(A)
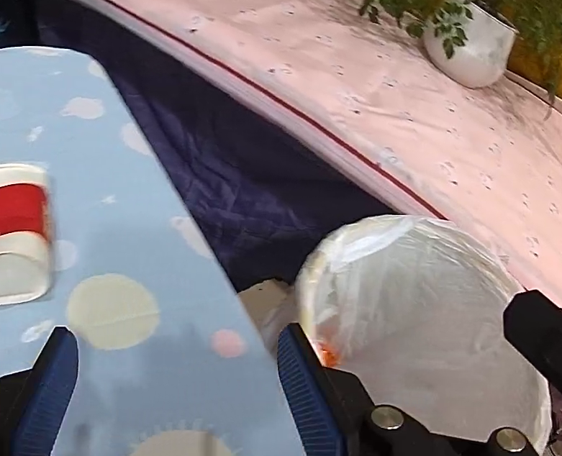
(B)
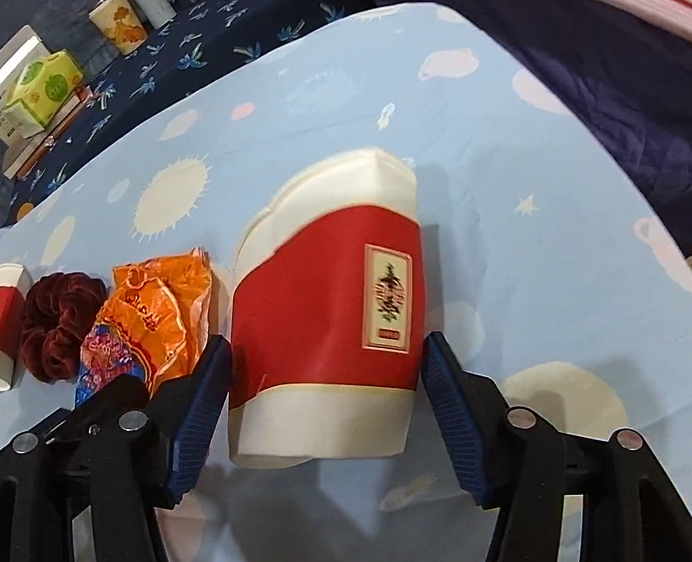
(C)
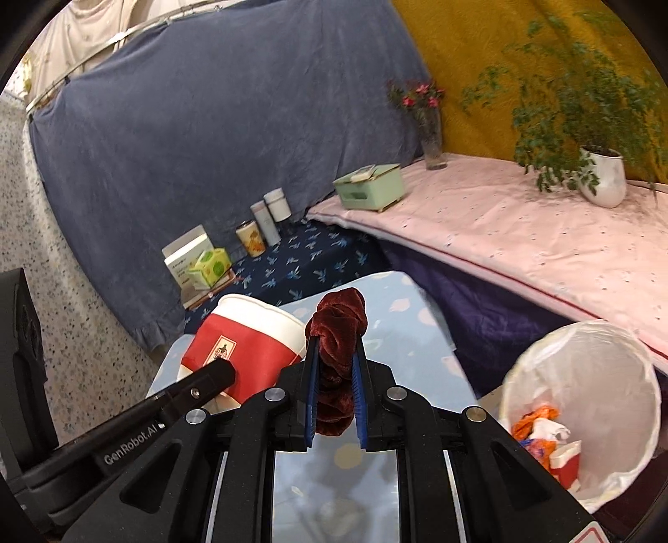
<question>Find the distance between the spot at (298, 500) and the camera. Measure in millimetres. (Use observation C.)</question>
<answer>217</answer>
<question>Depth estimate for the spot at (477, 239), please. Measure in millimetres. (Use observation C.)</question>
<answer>436</answer>
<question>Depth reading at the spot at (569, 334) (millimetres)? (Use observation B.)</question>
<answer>115</answer>
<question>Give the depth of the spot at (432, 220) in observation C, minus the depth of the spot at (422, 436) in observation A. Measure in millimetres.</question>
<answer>493</answer>
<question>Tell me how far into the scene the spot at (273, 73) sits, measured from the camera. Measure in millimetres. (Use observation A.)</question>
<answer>425</answer>
